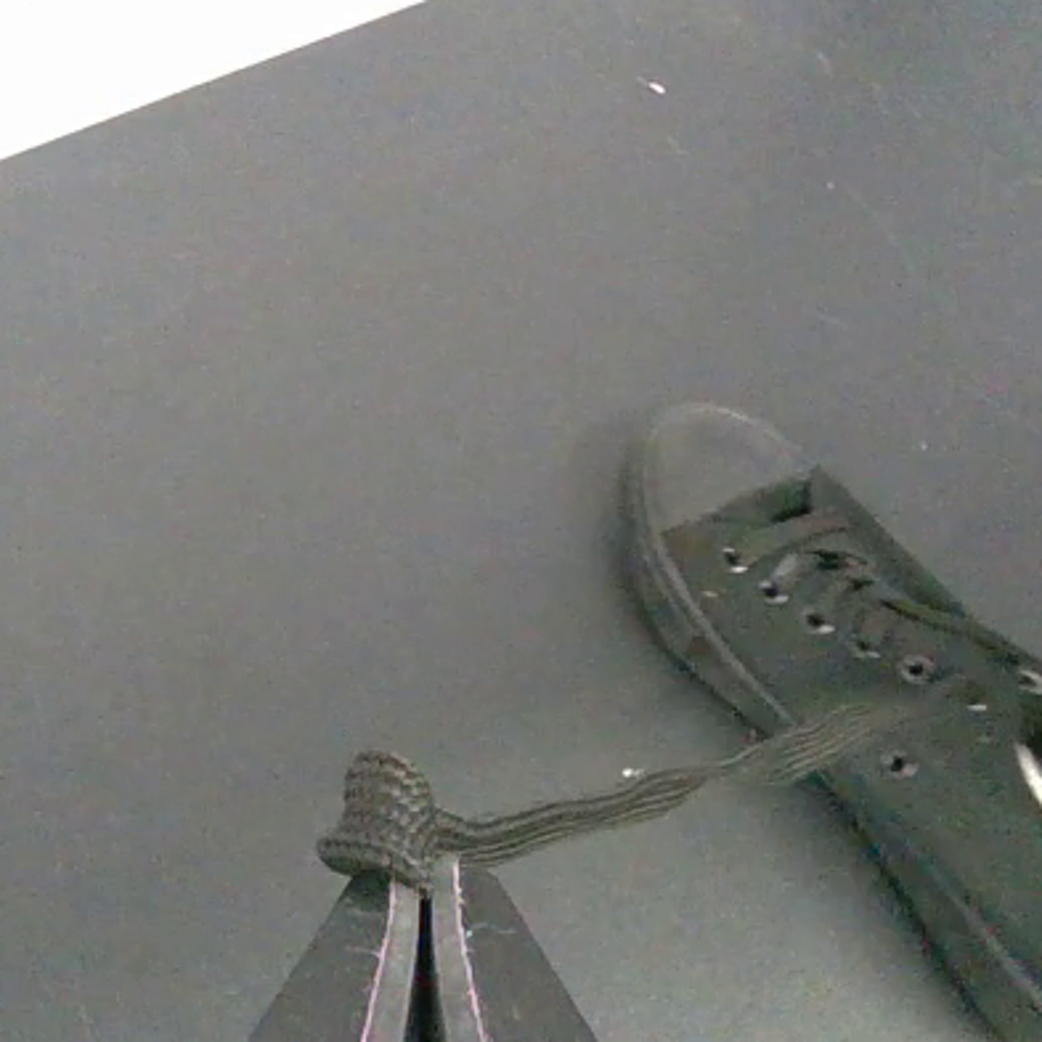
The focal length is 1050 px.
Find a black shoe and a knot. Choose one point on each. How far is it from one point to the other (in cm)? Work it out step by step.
Black shoe: pixel (780, 595), depth ≈ 34.5 cm
Knot: pixel (388, 828), depth ≈ 9.5 cm
Offset in the image plane ≈ 12.4 cm
Depth offset = 34.5 - 9.5 = 25.0 cm
Total distance = √(offset in the image plane² + depth offset²) = √(12.4² + 25.0²) = 27.9 cm
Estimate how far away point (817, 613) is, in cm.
33.8
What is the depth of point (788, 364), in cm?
45.0
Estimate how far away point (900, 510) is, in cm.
40.8
